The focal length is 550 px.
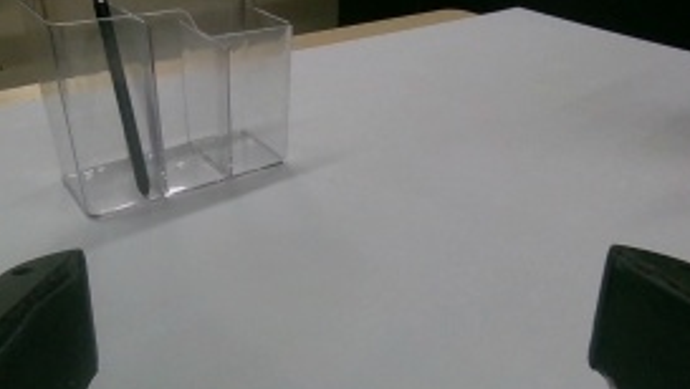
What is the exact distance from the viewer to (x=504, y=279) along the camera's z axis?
269 mm

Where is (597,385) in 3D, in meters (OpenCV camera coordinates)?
(0.097, 0.074, 0.218)

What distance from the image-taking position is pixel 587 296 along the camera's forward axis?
263 millimetres

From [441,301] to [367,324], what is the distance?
0.126ft

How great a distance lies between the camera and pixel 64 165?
28.4 cm

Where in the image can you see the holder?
[183, 94]

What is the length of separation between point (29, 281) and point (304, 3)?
200.6cm

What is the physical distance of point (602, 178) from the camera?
1.200 ft

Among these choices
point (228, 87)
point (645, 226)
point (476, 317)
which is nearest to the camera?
point (476, 317)

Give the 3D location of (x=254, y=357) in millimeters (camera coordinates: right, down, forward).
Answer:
(-36, 65, 211)

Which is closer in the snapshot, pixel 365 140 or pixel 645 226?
pixel 645 226

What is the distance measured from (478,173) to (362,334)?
0.551ft

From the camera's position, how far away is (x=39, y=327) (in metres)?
0.066

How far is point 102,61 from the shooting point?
0.243 meters

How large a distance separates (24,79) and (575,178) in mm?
1455

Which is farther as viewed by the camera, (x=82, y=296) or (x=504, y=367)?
(x=504, y=367)

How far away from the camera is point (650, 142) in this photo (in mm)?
419

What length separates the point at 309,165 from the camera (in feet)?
1.148
